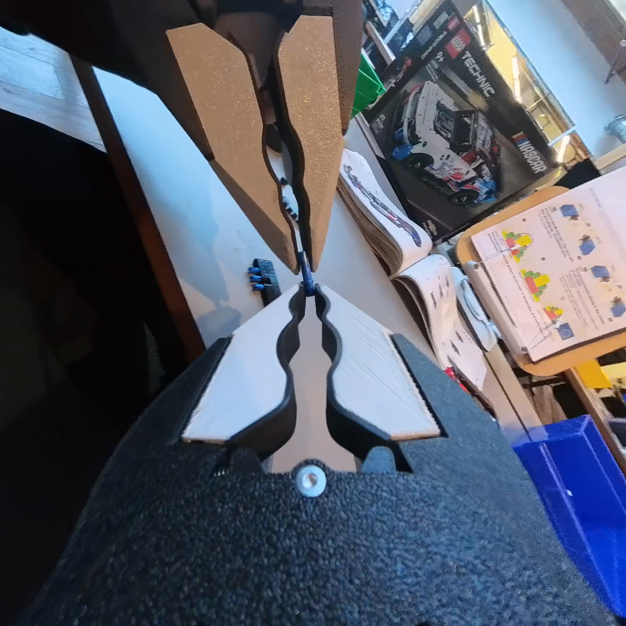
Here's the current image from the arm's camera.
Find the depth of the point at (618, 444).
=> about 55.2 inches
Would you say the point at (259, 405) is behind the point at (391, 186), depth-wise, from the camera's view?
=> no
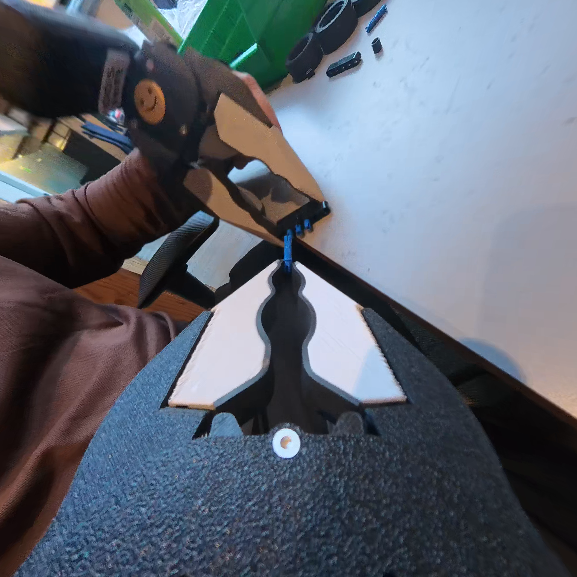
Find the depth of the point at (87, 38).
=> about 4.8 inches
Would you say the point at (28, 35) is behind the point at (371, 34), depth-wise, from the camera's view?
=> no
